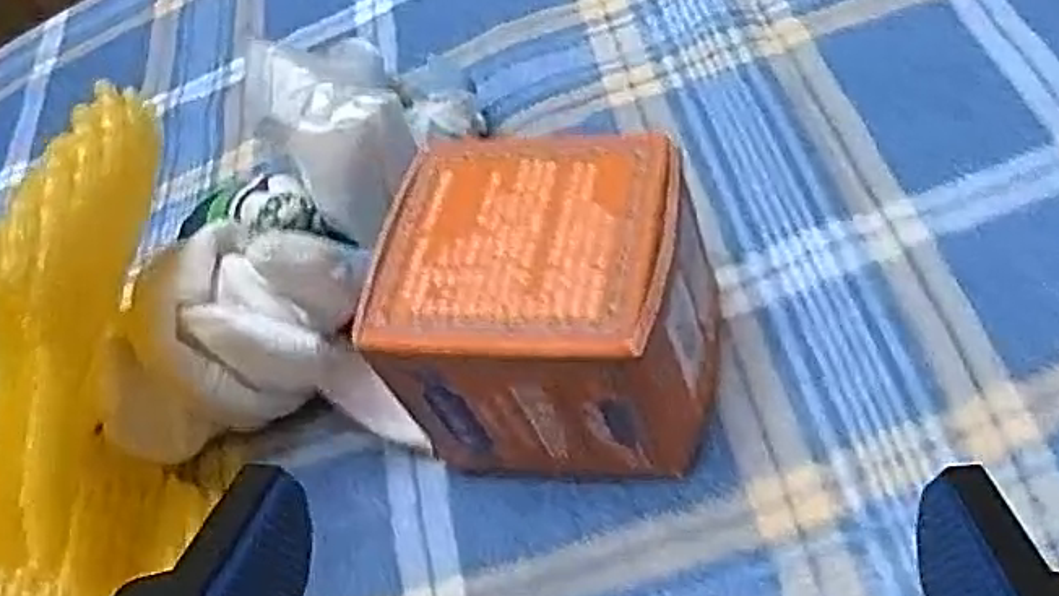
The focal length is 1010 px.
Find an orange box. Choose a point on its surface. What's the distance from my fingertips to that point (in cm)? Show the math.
Where the fingertips would meet: at (631, 492), depth ~ 12.9 cm
Orange box: at (541, 302), depth ~ 15.1 cm
Ahead = object depth - fingertip depth = 15.1 - 12.9 = 2.2 cm
Right of the fingertips ~ -1.3 cm
Down from the fingertips ~ -2.3 cm
Straight-line distance = sqrt(ahead**2 + right**2 + down**2) = sqrt(2.2**2 + (-1.3)**2 + (-2.3)**2) = 3.4 cm
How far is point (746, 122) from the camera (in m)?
0.223
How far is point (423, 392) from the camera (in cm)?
16.1
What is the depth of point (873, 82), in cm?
22.1
